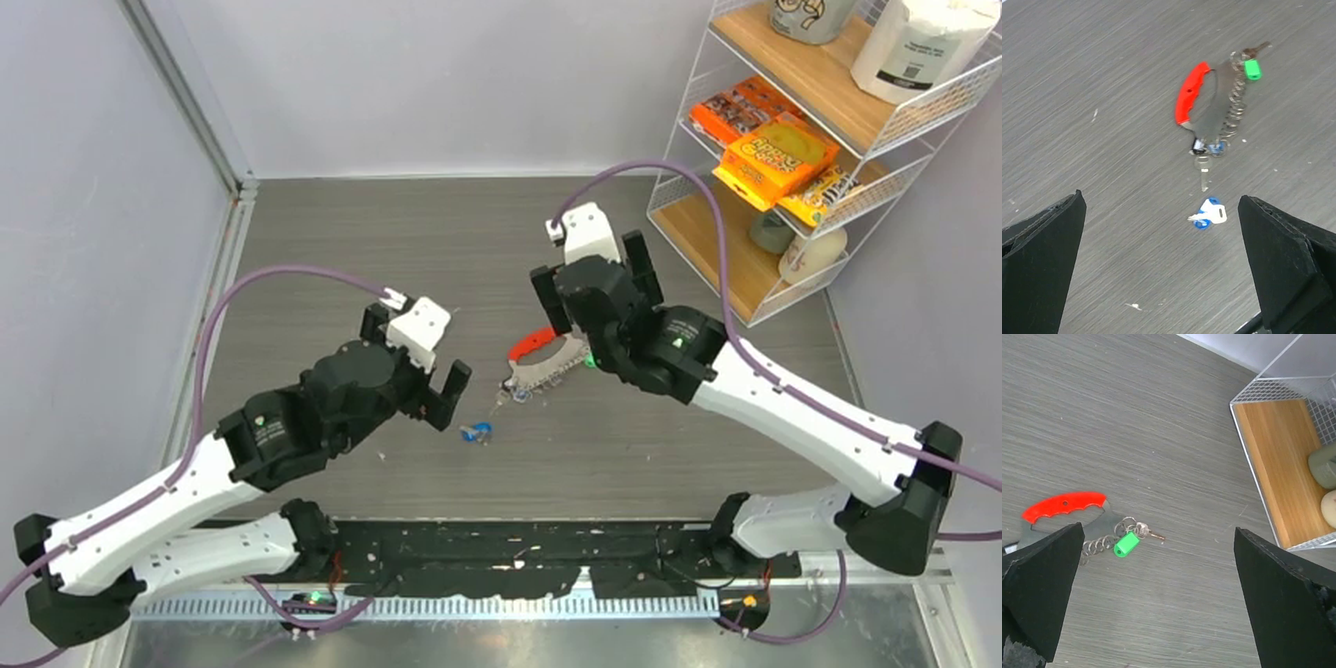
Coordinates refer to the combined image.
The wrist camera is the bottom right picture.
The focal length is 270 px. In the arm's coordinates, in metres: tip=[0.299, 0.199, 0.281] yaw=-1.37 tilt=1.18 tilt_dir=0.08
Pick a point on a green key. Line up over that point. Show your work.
Green key: pixel (1126, 543)
Spot straight below the gripper: (1108, 563)
Error right in the picture ≈ 0.024 m
Error up in the picture ≈ 0.030 m
Picture right, in the arm's axes = (cos(yaw), sin(yaw)) = (cos(-1.37), sin(-1.37)) = (0.199, -0.980)
Picture up, in the arm's axes = (-sin(yaw), cos(yaw)) = (0.980, 0.199)
Move = error right × picture right + error up × picture up = 0.024 × (0.199, -0.980) + 0.030 × (0.980, 0.199) = (0.034, -0.018) m
Goal = tip + move = (0.299, 0.199) + (0.034, -0.018) = (0.333, 0.181) m
Length of the move = √(0.034² + (-0.018)²) = 0.038 m
Lined up before the move (within 0.02 m)? 0.038 ≥ 0.02, so no
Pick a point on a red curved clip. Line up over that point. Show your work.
Red curved clip: pixel (1064, 505)
Spot straight below the gripper: (1108, 563)
Error right in the picture ≈ -0.067 m
Error up in the picture ≈ 0.079 m
Picture right, in the arm's axes = (cos(yaw), sin(yaw)) = (cos(-1.37), sin(-1.37)) = (0.199, -0.980)
Picture up, in the arm's axes = (-sin(yaw), cos(yaw)) = (0.980, 0.199)
Move = error right × picture right + error up × picture up = -0.067 × (0.199, -0.980) + 0.079 × (0.980, 0.199) = (0.064, 0.081) m
Goal = tip + move = (0.299, 0.199) + (0.064, 0.081) = (0.363, 0.280) m
Length of the move = √(0.064² + 0.081²) = 0.103 m
Lined up before the move (within 0.02 m)? 0.103 ≥ 0.02, so no
